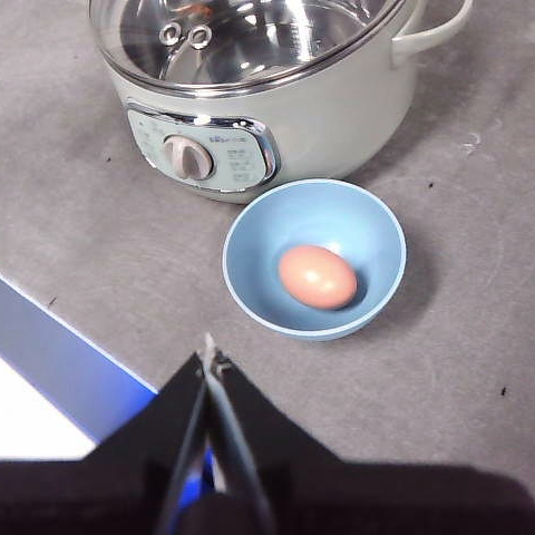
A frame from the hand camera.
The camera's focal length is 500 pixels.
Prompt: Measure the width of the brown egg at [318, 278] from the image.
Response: 4.1 cm

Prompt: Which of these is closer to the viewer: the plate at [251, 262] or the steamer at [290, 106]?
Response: The steamer

